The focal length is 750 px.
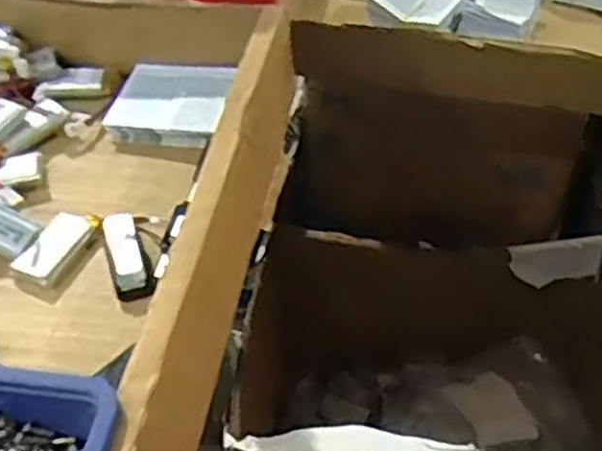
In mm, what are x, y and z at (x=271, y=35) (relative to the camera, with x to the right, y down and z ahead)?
(-13, -92, 373)

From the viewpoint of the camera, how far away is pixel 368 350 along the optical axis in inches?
40.50

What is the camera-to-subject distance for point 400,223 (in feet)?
3.02

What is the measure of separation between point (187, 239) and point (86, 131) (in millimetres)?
144

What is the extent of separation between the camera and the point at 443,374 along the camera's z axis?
92.2 cm

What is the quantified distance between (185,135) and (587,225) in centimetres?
61.9

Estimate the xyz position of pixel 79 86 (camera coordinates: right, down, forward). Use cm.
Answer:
(-11.8, -7.4, 42.5)

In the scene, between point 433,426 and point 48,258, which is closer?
point 48,258

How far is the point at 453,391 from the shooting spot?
2.940 ft

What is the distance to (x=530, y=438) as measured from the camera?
0.85 metres

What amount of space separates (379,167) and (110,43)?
18.76 inches

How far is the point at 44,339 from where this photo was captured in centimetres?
33.3

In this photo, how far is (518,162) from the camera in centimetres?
81.7

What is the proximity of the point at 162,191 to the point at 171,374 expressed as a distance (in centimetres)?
14.3

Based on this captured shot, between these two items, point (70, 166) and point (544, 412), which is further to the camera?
point (544, 412)

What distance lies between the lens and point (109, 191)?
0.39 m

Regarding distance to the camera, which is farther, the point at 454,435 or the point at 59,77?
the point at 454,435

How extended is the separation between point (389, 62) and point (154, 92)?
0.28m

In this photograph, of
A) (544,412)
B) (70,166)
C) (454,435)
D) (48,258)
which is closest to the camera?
(48,258)

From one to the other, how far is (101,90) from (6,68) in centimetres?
4.7

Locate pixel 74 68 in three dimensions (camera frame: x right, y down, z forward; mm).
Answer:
(-121, -85, 431)

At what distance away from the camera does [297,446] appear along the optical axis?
68.9 cm

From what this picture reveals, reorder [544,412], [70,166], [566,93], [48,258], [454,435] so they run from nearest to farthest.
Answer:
[48,258] → [70,166] → [566,93] → [544,412] → [454,435]
